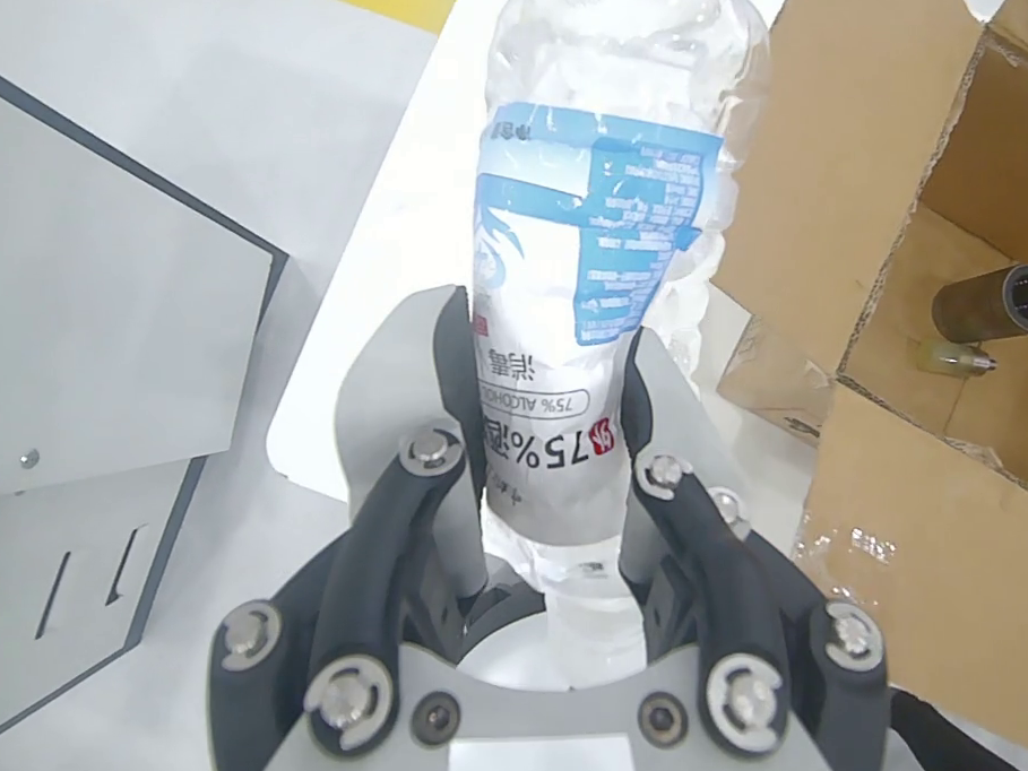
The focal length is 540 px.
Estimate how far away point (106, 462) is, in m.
0.629
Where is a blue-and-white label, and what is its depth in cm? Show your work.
Position in the image: (628, 182)
Edges: (574, 308), (605, 115)
Apparent span = √((605 - 574)² + (308 - 115)²) = 195 px
True span ≈ 3.2 cm
Distance = focal length × true span / apparent span = 540 × 3.2 / 195 = 8.9 cm
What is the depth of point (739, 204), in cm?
23.1
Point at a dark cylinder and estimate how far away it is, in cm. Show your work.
Position in the image: (1010, 302)
Edges: (991, 273), (1001, 338)
Apparent span = √((1001 - 991)² + (338 - 273)²) = 66 px
True span ≈ 4.9 cm
Distance = focal length × true span / apparent span = 540 × 4.9 / 66 = 40.1 cm
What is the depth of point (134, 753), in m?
0.901
